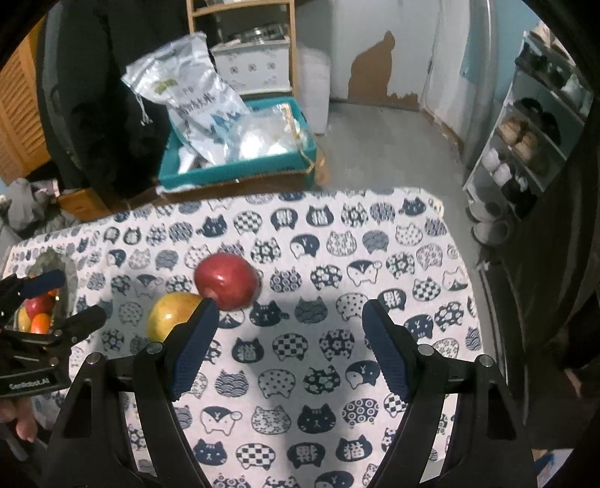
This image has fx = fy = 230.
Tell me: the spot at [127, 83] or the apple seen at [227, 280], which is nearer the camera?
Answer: The apple seen at [227, 280], by the look of it.
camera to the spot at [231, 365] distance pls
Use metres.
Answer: 0.243 m from the camera.
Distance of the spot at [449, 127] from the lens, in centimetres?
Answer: Roughly 116.5 cm.
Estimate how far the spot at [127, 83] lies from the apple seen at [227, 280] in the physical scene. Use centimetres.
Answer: I get 47.6 cm.
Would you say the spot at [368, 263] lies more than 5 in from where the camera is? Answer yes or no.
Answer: yes
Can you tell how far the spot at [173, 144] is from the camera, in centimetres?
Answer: 51.4 cm from the camera.
